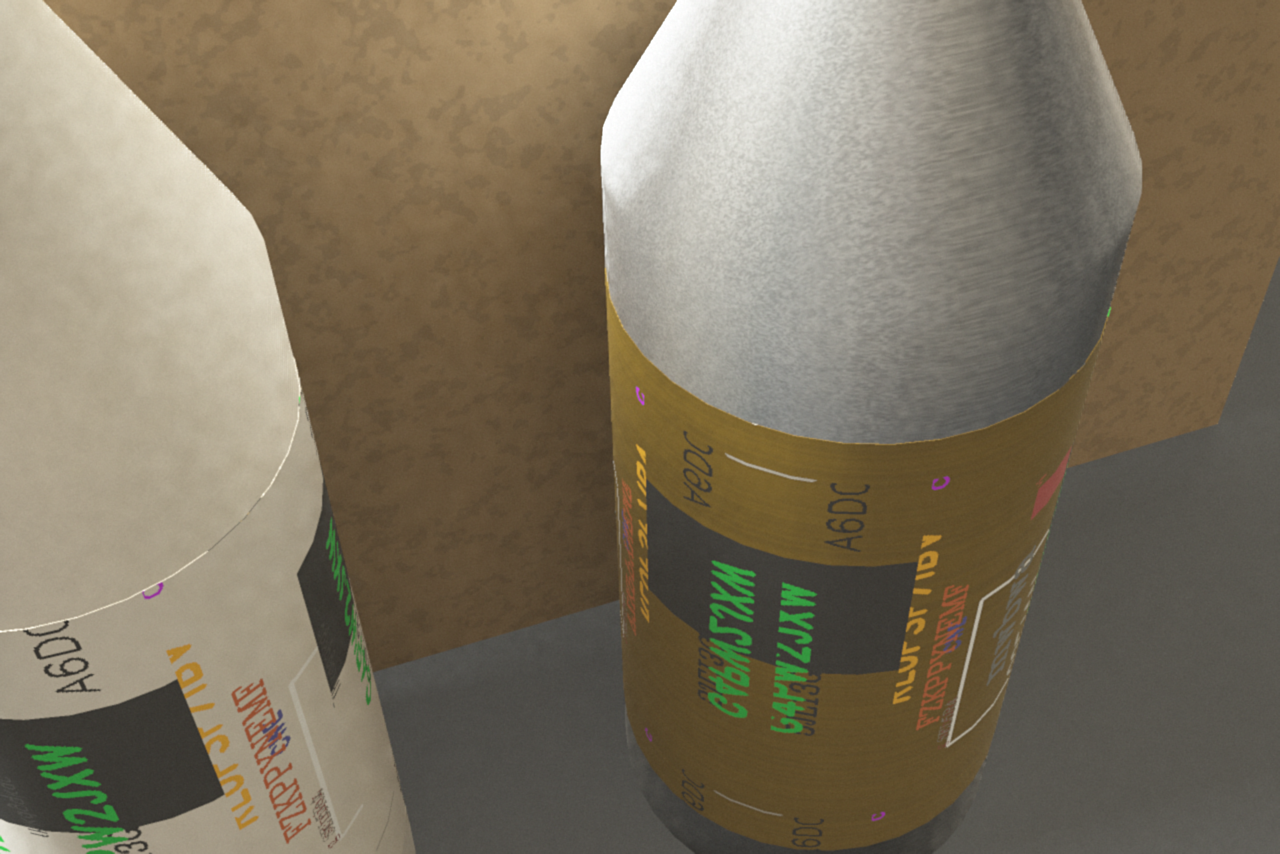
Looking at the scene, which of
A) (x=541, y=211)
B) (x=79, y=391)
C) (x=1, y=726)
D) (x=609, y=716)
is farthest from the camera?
(x=609, y=716)

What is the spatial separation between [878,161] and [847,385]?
27 millimetres

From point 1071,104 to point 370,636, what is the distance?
173 millimetres

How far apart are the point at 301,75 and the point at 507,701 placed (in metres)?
0.135

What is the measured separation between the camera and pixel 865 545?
19.9 centimetres

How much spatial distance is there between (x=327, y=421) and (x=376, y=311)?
0.023 meters

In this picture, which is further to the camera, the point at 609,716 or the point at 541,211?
the point at 609,716

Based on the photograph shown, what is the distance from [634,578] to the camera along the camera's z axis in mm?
236

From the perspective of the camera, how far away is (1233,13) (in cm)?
25.6

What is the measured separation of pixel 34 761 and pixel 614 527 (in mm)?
130

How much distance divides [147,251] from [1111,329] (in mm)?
205

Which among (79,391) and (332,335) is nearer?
(79,391)

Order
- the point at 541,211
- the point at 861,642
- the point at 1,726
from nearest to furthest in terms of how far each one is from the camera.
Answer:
the point at 1,726
the point at 861,642
the point at 541,211

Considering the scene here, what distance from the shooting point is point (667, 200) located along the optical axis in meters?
0.179

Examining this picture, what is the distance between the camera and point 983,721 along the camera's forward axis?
249mm

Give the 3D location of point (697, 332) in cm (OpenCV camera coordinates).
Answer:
(0.7, -1.1, 18.3)

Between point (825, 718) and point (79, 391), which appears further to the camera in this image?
point (825, 718)

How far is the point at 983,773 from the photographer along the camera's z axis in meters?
0.283

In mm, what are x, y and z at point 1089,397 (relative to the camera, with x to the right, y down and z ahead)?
(92, -6, 318)

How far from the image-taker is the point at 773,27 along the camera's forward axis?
166 mm

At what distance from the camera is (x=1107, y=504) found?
12.84 inches

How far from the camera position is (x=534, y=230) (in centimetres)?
23.7

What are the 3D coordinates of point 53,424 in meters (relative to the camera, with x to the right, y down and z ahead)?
(-0.057, 0.000, 0.152)
